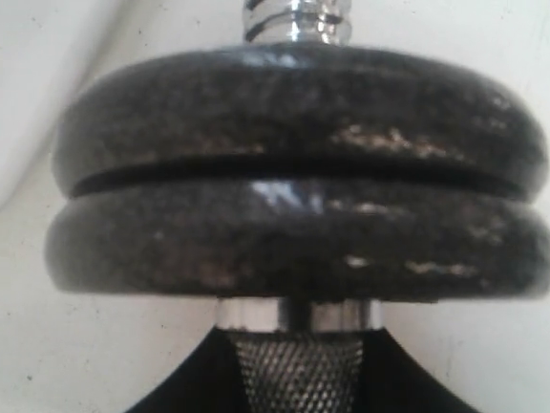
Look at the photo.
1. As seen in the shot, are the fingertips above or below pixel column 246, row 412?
above
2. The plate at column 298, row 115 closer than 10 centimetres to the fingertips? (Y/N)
Y
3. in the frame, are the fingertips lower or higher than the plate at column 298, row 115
lower
